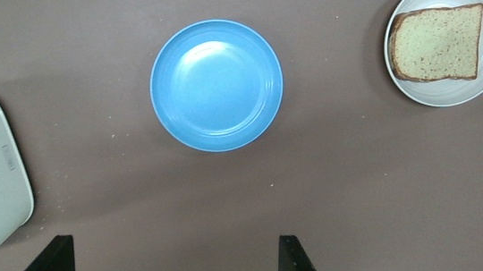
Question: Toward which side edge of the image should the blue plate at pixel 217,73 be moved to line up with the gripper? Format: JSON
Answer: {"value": "left"}

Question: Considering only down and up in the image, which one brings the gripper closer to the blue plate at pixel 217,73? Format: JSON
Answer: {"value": "up"}

